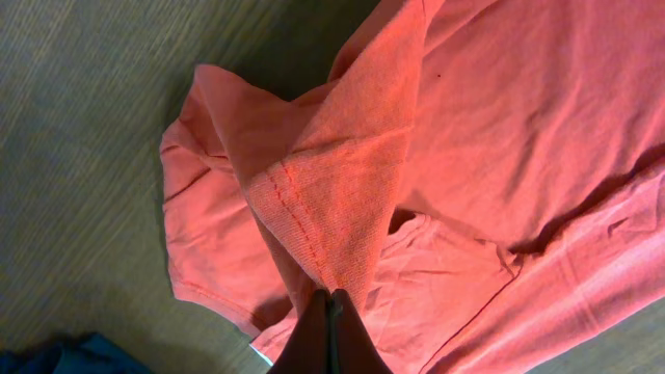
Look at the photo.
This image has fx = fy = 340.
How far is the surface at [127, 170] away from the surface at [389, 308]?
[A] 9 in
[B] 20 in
A
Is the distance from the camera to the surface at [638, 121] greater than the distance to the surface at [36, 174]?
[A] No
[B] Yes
A
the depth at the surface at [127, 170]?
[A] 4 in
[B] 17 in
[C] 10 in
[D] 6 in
C
